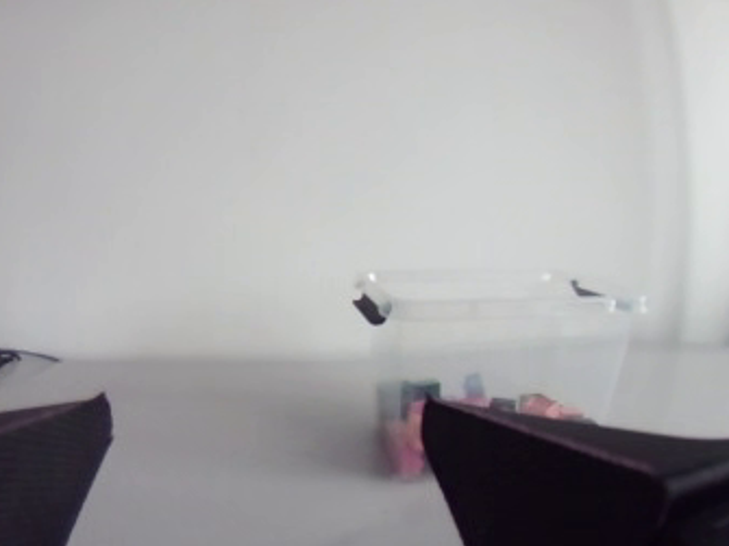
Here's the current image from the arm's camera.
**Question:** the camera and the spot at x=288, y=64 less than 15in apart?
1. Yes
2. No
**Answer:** 2

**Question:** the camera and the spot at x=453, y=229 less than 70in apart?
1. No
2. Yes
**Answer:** 2

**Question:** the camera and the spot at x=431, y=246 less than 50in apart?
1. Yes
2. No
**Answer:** 1

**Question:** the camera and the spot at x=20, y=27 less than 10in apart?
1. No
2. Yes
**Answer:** 1

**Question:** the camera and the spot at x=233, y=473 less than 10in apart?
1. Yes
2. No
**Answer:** 2

